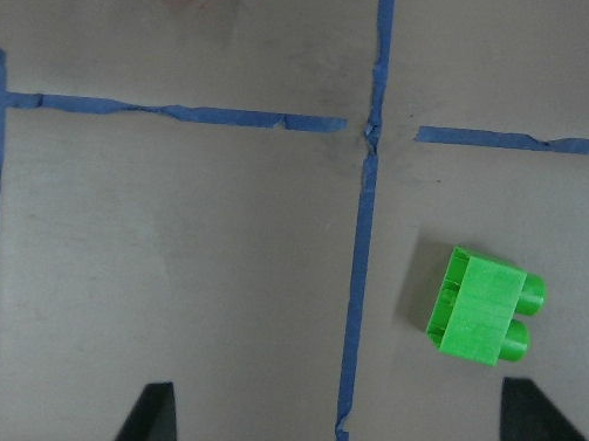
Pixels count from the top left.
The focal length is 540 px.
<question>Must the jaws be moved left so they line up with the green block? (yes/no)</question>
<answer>No.</answer>
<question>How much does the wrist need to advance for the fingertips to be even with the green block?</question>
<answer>16.9 centimeters.</answer>
